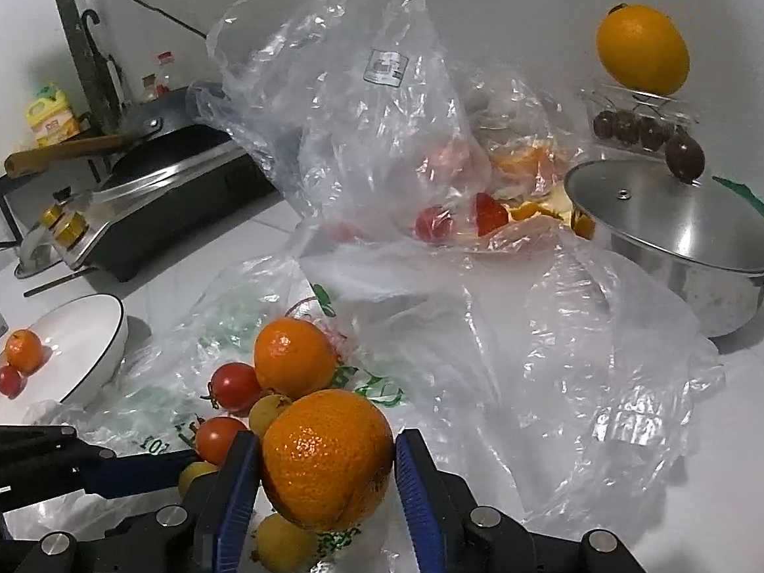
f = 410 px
Question: Which side of the image is free of the steel pot at [655, 213], right or left?
Answer: left

Question: Once the photo is flipped top to bottom, which side of the frame holds the steel pot at [655, 213], left or right?
Answer: right

